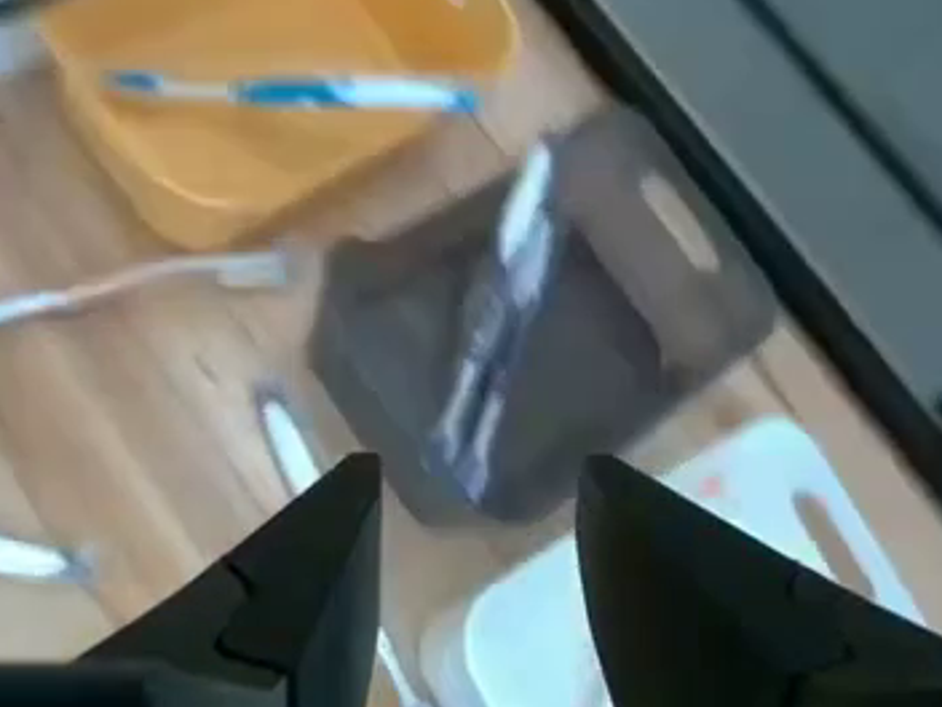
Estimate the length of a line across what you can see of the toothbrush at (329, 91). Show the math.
Real size ≈ 18.1 cm
Edge pixels: (108, 87), (477, 95)
Size in pixels = √((477 - 108)² + (95 - 87)²) = 369 px
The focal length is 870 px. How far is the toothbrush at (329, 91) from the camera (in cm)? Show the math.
Distance = focal length × real size / size in pixels = 870 × 18.1 / 369 = 42.7 cm
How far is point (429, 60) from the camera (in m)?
0.479
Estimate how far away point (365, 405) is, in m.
0.407
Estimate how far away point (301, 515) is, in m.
0.085
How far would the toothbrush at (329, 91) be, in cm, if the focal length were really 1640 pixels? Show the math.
Distance = focal length × real size / size in pixels = 1640 × 18.1 / 369 = 80.4 cm
